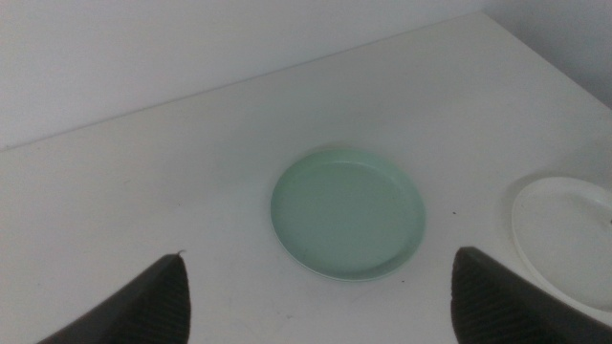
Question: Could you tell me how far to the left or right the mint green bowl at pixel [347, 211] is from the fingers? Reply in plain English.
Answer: 4.8 centimetres right, approximately.

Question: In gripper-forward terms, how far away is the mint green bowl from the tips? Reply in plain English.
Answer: Close to 37.7 centimetres.

